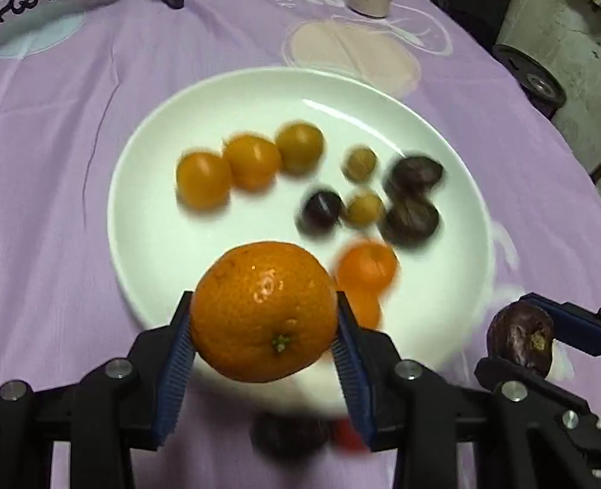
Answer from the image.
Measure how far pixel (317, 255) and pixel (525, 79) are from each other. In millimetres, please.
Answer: Just about 1331 mm.
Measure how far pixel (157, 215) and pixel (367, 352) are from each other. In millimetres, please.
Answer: Just about 173 mm.
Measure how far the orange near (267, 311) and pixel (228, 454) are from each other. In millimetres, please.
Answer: Just about 130 mm.
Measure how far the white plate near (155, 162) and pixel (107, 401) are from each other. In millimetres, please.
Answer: Just about 194 mm.
